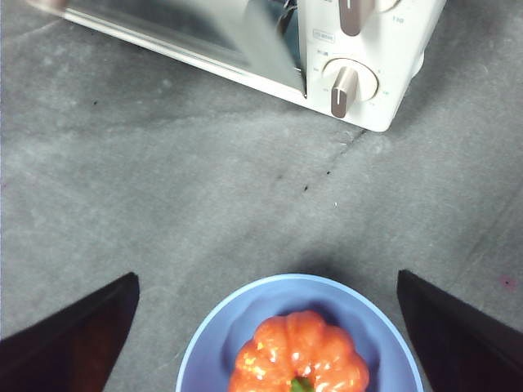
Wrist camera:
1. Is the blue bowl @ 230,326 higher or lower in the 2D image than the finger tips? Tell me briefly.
In the 2D image, the blue bowl @ 230,326 appears lower than the finger tips.
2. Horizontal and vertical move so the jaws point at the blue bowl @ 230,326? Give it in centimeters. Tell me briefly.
Shift it 2.5 cm to the left and 9.2 cm down.
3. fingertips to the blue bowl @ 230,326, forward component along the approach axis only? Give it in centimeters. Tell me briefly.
Around 8.6 cm forward.
